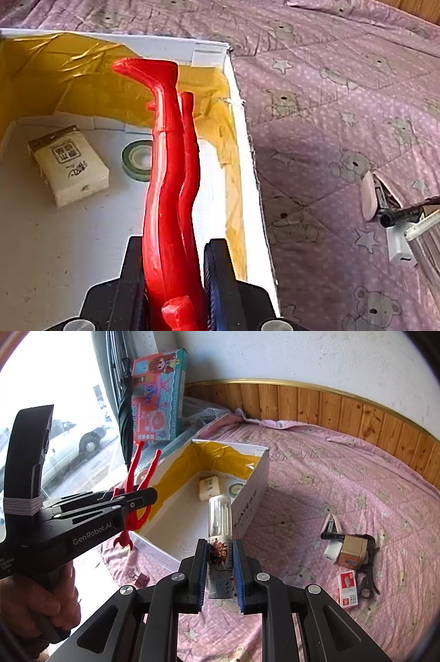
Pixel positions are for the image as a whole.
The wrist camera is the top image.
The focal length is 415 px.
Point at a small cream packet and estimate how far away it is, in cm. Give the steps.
Pixel: (72, 168)
Edges: (44, 177), (95, 151)
Span in the image = √((95 − 44)² + (177 − 151)²) = 57 px
Real span ≈ 5.4 cm
Depth = focal length × real span ÷ span in the image = 415 × 5.4 ÷ 57 = 39.3 cm
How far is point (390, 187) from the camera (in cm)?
41.4
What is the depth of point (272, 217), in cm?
39.5
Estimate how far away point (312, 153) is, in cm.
46.4
